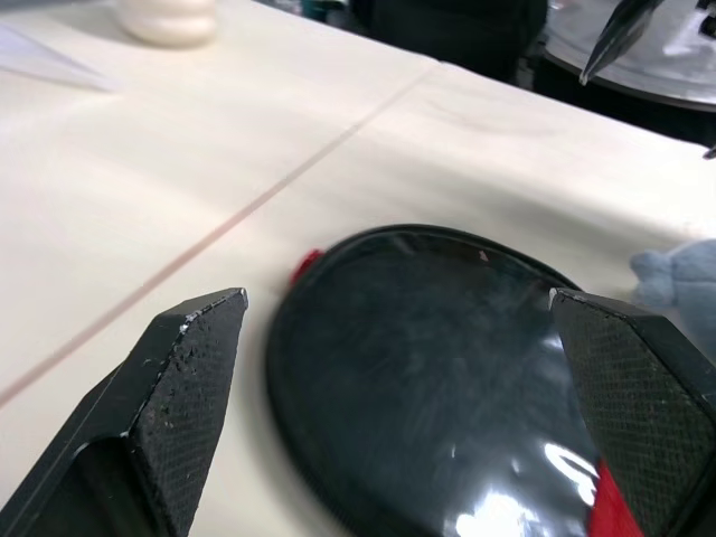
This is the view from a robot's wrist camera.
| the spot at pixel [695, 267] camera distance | 236 mm |
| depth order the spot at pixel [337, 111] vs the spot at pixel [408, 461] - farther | The spot at pixel [337, 111] |
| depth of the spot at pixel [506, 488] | 166 mm |
